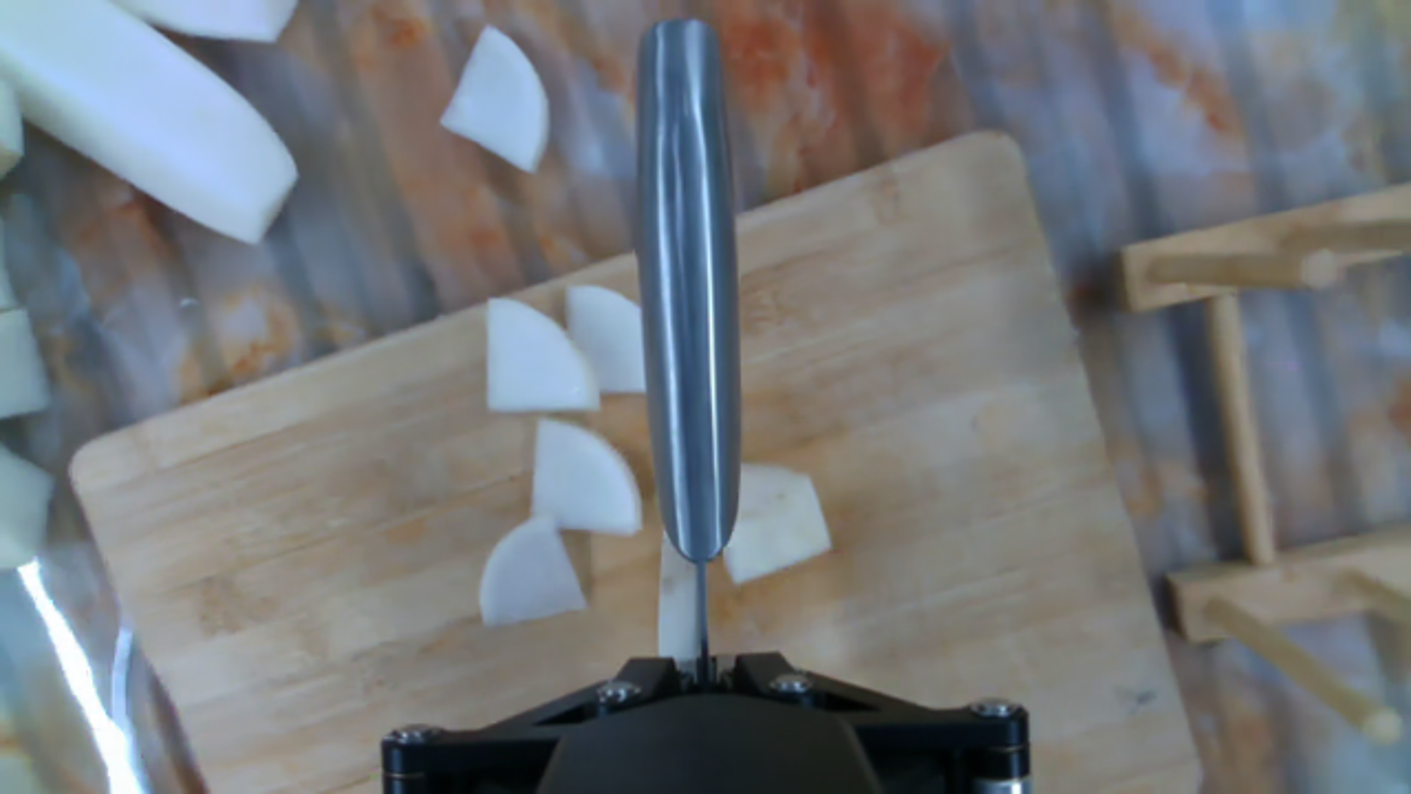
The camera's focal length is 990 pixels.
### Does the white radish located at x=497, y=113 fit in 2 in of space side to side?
yes

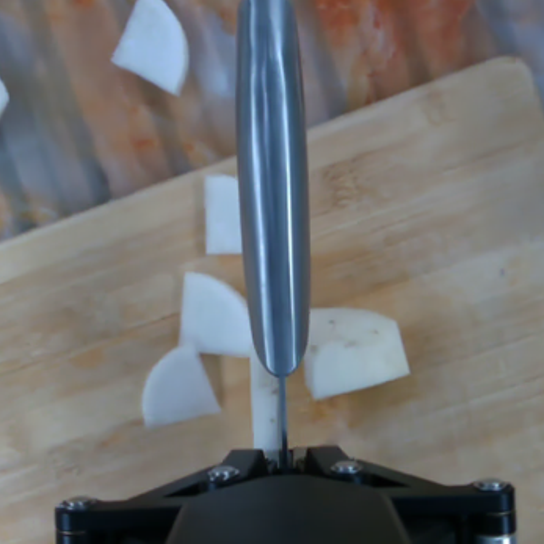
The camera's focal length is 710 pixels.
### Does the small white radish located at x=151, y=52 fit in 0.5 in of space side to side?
no

